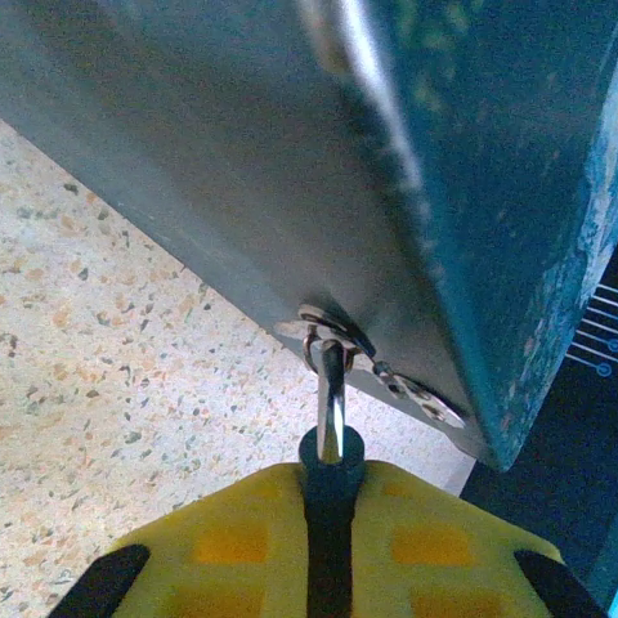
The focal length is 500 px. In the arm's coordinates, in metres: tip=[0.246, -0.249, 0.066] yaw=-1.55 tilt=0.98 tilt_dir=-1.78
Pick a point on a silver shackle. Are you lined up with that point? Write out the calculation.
Silver shackle: pixel (330, 393)
Spot straight below the gripper: (139, 370)
Error right in the picture ≈ 0.003 m
Error up in the picture ≈ 0.023 m (measured in the arm's xy plane; from this camera angle, the point appears below the landing spot)
Picture right, in the arm's axes = (cos(yaw), sin(yaw)) = (cos(-1.55), sin(-1.55)) = (0.021, -1.000)
Picture up, in the arm's axes = (-sin(yaw), cos(yaw)) = (1.000, 0.021)
Move = error right × picture right + error up × picture up = 0.003 × (0.021, -1.000) + 0.023 × (1.000, 0.021) = (0.023, -0.003) m
Target = tip + move = (0.246, -0.249) + (0.023, -0.003) = (0.269, -0.252) m
Length of the move = √(0.023² + (-0.003)²) = 0.023 m
Lined up (within 0.02 m)? 0.023 ≥ 0.02, so no
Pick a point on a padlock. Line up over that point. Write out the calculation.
Padlock: pixel (332, 456)
Spot straight below the gripper: (139, 370)
Error right in the picture ≈ -0.003 m
Error up in the picture ≈ 0.017 m (measured in the arm's xy plane; from this camera angle, the point appears below the landing spot)
Picture right, in the arm's axes = (cos(yaw), sin(yaw)) = (cos(-1.55), sin(-1.55)) = (0.021, -1.000)
Picture up, in the arm's axes = (-sin(yaw), cos(yaw)) = (1.000, 0.021)
Move = error right × picture right + error up × picture up = -0.003 × (0.021, -1.000) + 0.017 × (1.000, 0.021) = (0.017, 0.003) m
Target = tip + move = (0.246, -0.249) + (0.017, 0.003) = (0.263, -0.246) m
Length of the move = √(0.017² + 0.003²) = 0.017 m
Lined up already (within 0.02 m)? 0.017 < 0.02, so yes
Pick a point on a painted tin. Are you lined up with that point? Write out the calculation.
Painted tin: pixel (491, 155)
Spot straight below the gripper: (139, 370)
Error right in the picture ≈ 0.001 m
Error up in the picture ≈ 0.068 m
Picture right, in the arm's axes = (cos(yaw), sin(yaw)) = (cos(-1.55), sin(-1.55)) = (0.021, -1.000)
Picture up, in the arm's axes = (-sin(yaw), cos(yaw)) = (1.000, 0.021)
Move = error right × picture right + error up × picture up = 0.001 × (0.021, -1.000) + 0.068 × (1.000, 0.021) = (0.068, 0.000) m
Target = tip + move = (0.246, -0.249) + (0.068, 0.000) = (0.314, -0.249) m
Length of the move = √(0.068² + 0.000²) = 0.068 m
Lined up (within 0.02 m)? 0.068 ≥ 0.02, so no
